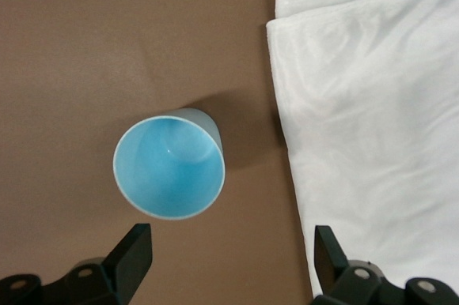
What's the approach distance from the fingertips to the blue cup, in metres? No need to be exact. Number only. 0.12
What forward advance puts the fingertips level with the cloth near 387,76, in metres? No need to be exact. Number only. 0.12
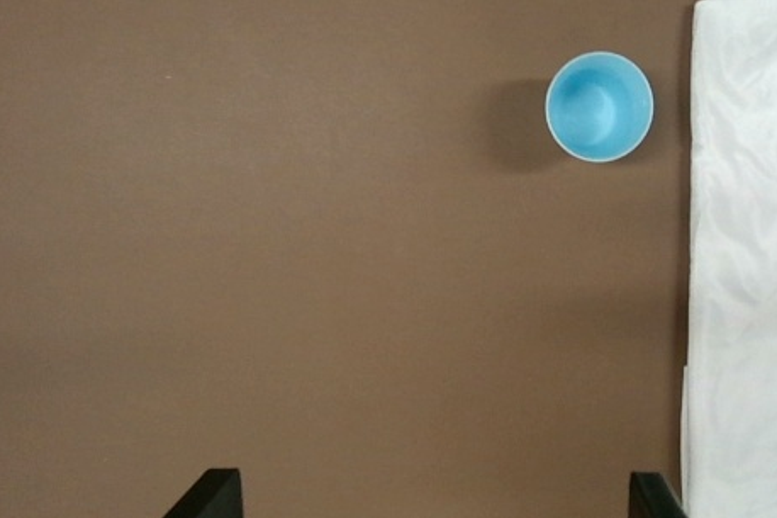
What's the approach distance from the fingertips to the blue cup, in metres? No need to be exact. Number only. 0.39
